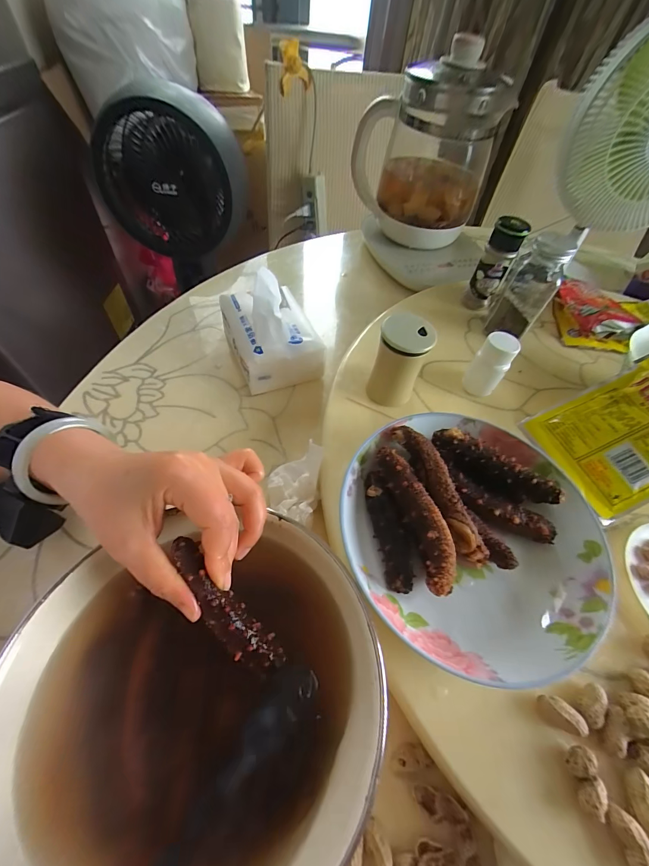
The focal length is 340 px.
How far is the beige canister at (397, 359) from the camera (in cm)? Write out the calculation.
Opposite edges: (417, 316), (374, 403)
Actual span ≈ 9.7 cm
Apparent span = √((417 − 374)² + (403 − 316)²) = 97 px
Distance = focal length × actual span / apparent span = 340 × 9.7 / 97 = 34.0 cm
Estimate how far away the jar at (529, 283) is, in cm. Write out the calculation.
Opposite edges: (580, 227), (516, 338)
Actual span ≈ 15.6 cm
Apparent span = √((580 − 516)² + (338 − 227)²) = 128 px
Distance = focal length × actual span / apparent span = 340 × 15.6 / 128 = 41.4 cm
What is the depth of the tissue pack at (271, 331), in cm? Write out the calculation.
Opposite edges: (259, 268), (311, 380)
Actual span ≈ 15.0 cm
Apparent span = √((311 − 259)² + (380 − 268)²) = 123 px
Distance = focal length × actual span / apparent span = 340 × 15.0 / 123 = 41.5 cm
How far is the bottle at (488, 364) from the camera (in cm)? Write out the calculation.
Opposite edges: (509, 334), (472, 395)
Actual span ≈ 7.6 cm
Apparent span = √((509 − 472)² + (395 − 334)²) = 71 px
Distance = focal length × actual span / apparent span = 340 × 7.6 / 71 = 36.4 cm
